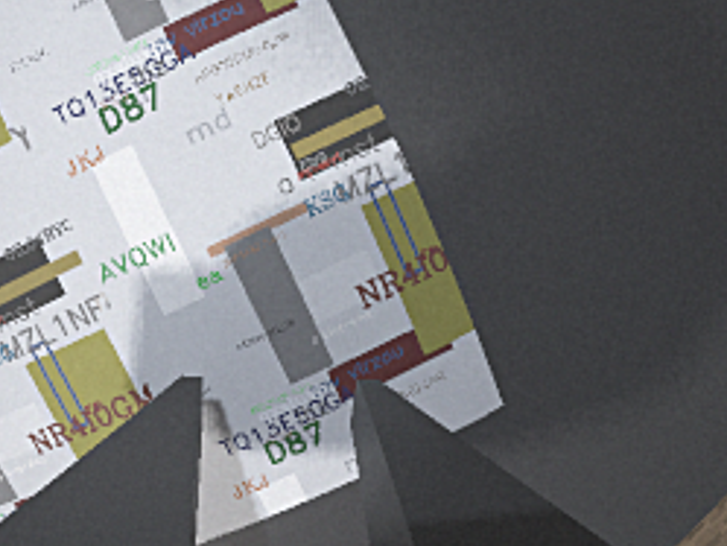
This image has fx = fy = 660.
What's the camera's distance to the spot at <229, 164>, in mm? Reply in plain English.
The distance between the lens and the spot at <229, 164> is 111 millimetres.

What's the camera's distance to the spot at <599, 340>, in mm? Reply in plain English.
The distance between the lens and the spot at <599, 340> is 131 millimetres.

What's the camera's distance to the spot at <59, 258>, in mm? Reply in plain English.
The distance between the lens and the spot at <59, 258> is 108 millimetres.

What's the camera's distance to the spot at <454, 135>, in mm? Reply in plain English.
The distance between the lens and the spot at <454, 135> is 118 millimetres.

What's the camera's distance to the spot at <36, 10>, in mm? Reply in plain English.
The distance between the lens and the spot at <36, 10> is 100 millimetres.

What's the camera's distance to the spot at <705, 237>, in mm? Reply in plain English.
The distance between the lens and the spot at <705, 237> is 133 millimetres.

